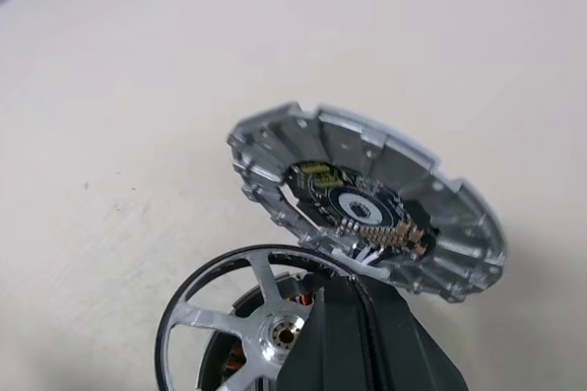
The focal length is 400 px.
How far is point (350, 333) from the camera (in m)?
0.070
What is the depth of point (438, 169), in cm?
8.7
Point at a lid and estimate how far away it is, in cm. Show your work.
Position in the image: (364, 197)
Edges: (231, 134), (503, 260)
Apparent size = √((503 - 231)² + (260 - 134)²) = 300 px
Physical size ≈ 7.9 cm
Distance = focal length · physical size / apparent size = 400 · 7.9 / 300 = 10.5 cm
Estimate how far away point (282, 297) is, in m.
0.120
